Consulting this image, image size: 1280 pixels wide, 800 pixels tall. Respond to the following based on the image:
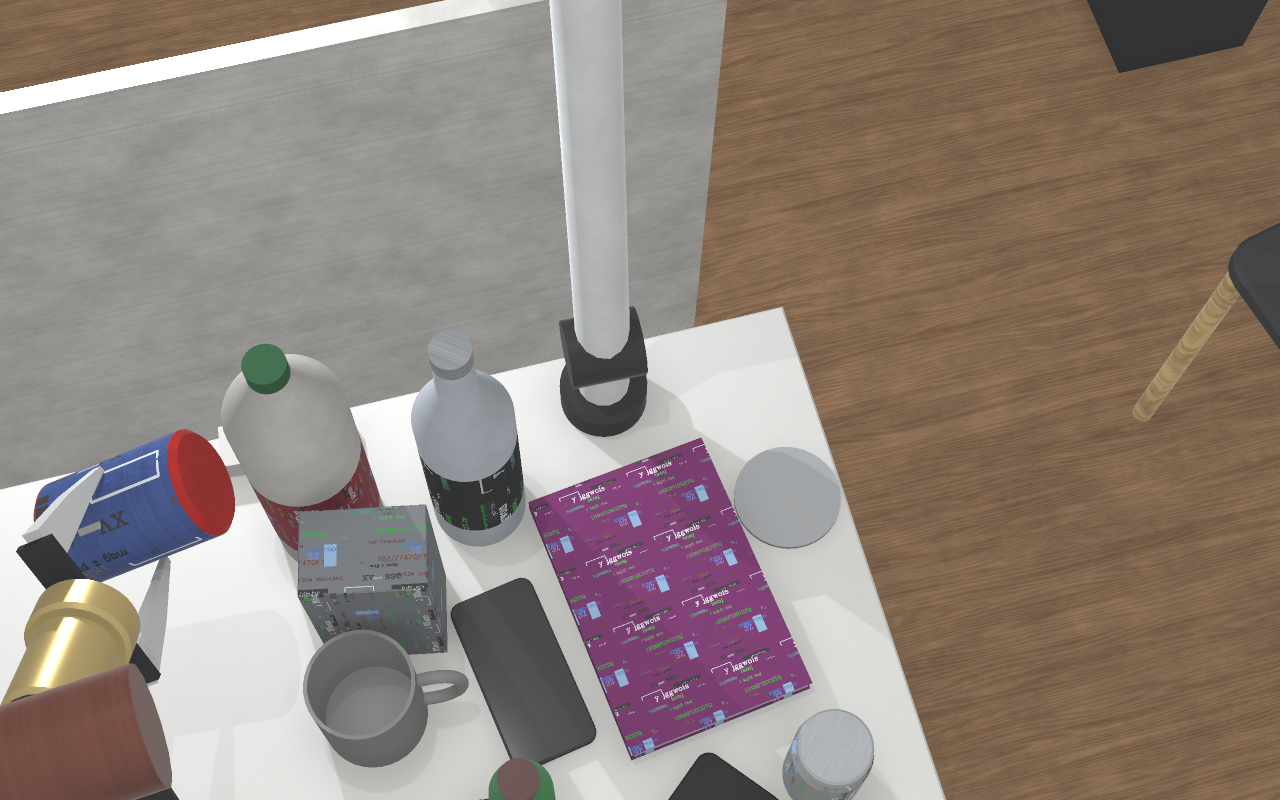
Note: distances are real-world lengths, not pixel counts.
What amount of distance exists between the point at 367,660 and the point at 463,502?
5.99 inches

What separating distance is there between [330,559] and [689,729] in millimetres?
316

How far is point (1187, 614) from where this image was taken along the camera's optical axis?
7.927 feet

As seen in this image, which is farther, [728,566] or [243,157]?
[243,157]

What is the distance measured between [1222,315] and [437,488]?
4.099ft

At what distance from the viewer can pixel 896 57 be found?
109.02 inches

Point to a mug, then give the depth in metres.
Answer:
(372,697), 1.395 metres

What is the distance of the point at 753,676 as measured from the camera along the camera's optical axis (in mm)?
1393

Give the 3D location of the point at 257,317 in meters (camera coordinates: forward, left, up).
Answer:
(1.815, 0.393, 0.085)

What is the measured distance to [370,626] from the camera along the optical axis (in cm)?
133.3

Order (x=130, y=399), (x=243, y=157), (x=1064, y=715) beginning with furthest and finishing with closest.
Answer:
(x=1064, y=715), (x=130, y=399), (x=243, y=157)

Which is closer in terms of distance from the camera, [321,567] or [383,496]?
[321,567]

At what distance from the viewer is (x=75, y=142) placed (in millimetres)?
1464

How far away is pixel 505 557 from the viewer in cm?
144.7

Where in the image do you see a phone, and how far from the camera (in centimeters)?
(523,673), 140.0 centimeters

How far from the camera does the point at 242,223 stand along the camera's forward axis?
5.396ft

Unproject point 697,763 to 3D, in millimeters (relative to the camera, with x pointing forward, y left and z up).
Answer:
(1374, -45, -283)

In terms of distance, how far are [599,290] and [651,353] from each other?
23.1cm

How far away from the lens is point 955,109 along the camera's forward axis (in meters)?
2.73
